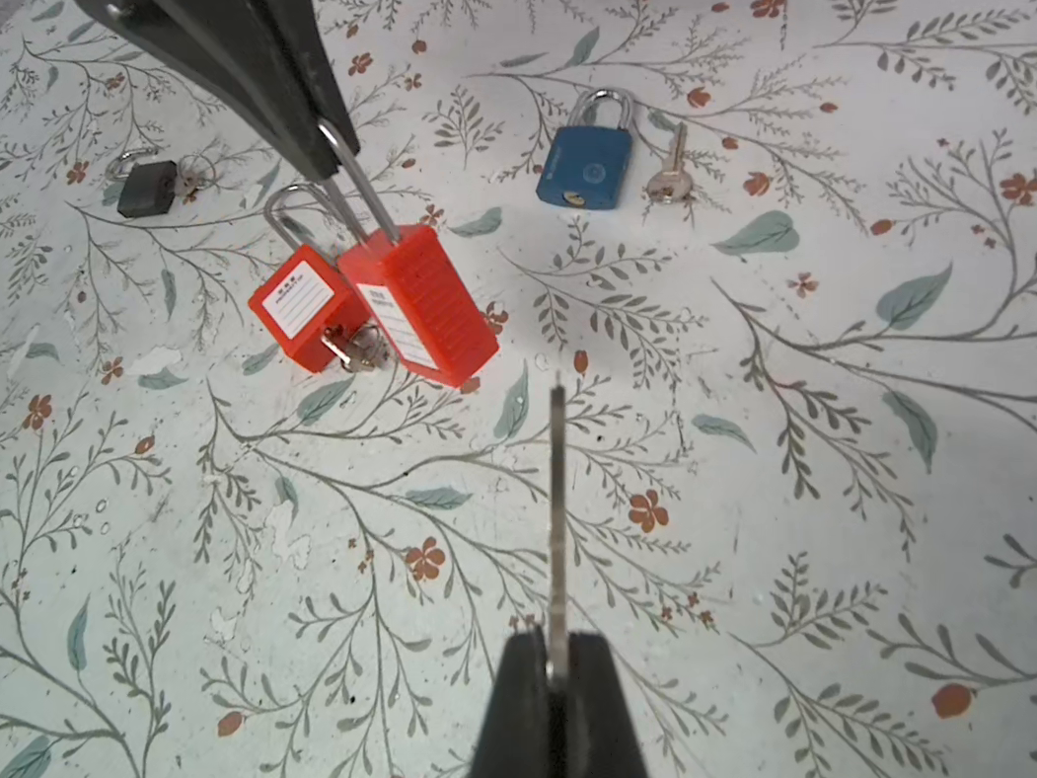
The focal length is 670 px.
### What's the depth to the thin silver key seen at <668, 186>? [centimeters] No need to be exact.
Close to 30 centimeters.

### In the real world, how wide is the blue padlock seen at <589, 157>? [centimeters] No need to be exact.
About 4 centimeters.

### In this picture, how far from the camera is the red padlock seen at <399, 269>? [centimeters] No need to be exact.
Estimated at 19 centimeters.

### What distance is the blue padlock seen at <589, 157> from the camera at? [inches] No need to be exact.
It's 12 inches away.

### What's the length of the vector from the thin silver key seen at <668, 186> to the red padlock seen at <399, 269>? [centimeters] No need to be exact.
It comes to 15 centimeters.

